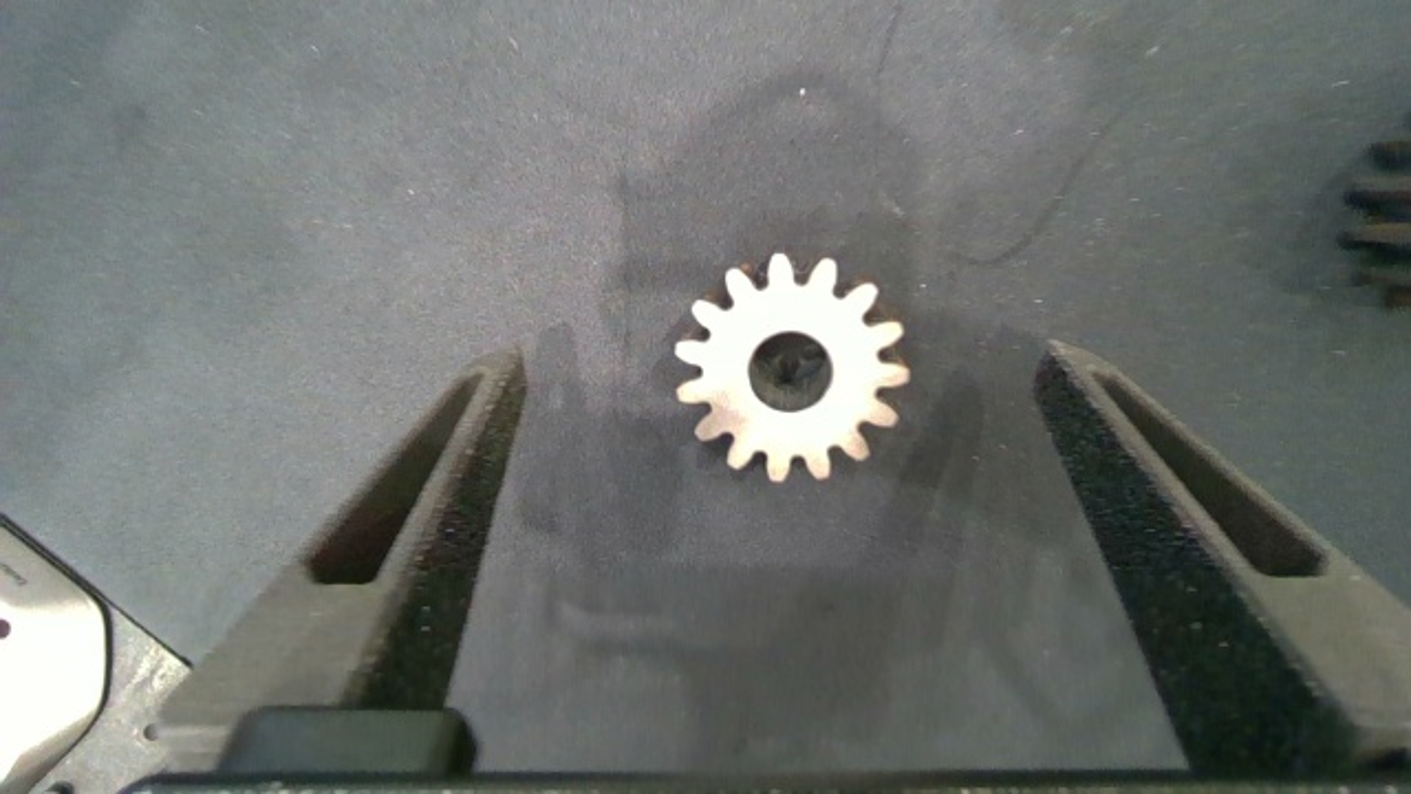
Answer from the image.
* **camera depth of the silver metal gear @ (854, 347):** 127 mm
